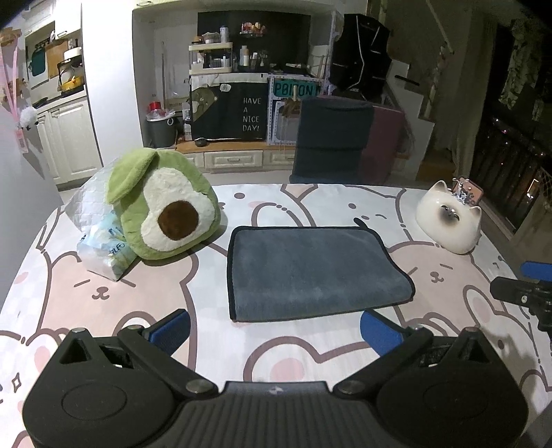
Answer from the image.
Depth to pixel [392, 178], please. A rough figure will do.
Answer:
Estimated at 228 cm.
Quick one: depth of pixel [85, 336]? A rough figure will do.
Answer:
Estimated at 8 cm.
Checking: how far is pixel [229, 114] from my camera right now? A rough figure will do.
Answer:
Around 181 cm.
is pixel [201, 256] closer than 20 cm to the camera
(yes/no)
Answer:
No.
